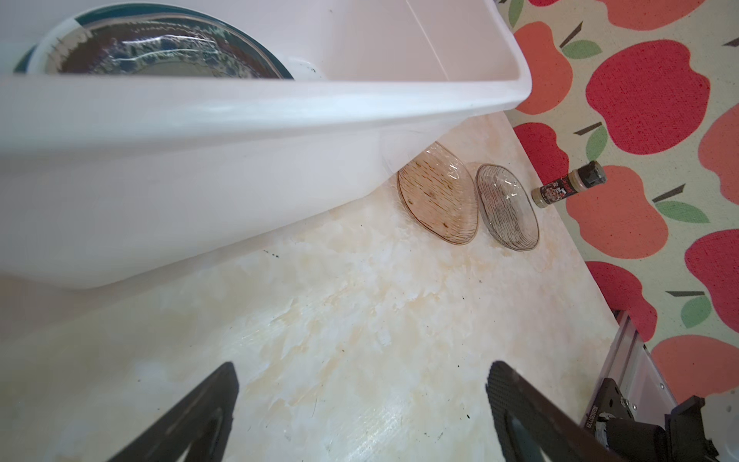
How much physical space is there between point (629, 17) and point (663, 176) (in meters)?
0.27

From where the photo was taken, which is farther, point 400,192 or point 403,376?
point 400,192

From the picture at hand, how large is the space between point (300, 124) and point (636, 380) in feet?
2.35

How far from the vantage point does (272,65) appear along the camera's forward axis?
9.57 inches

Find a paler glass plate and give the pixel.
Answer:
(507, 208)

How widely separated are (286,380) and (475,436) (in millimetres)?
213

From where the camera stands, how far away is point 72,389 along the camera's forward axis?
0.15 meters

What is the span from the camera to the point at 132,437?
0.16m

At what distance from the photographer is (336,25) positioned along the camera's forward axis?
286 millimetres

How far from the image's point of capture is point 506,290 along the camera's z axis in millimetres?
379

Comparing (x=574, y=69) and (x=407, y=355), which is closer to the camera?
(x=407, y=355)

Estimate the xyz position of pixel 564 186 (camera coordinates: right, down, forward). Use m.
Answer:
(0.367, -0.067, 0.474)

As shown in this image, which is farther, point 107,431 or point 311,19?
point 311,19

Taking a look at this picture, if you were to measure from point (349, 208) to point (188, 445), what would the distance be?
235 mm

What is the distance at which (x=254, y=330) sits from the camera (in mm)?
206

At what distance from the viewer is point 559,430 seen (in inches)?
2.47

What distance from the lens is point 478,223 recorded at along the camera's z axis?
1.284 feet

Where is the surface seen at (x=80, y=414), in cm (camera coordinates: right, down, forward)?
(-16.4, 10.2, 14.9)
